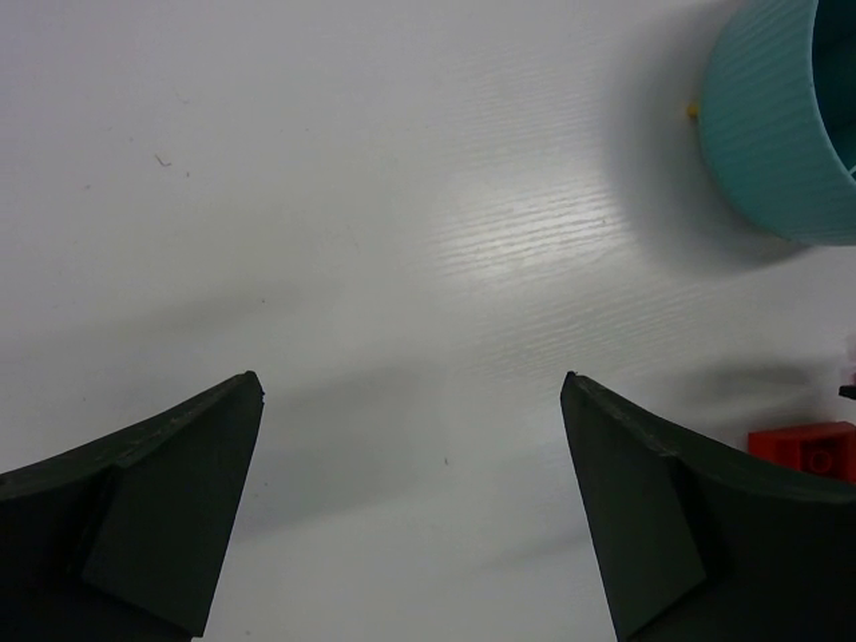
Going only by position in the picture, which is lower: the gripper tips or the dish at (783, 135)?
The gripper tips

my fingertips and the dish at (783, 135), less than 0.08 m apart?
No

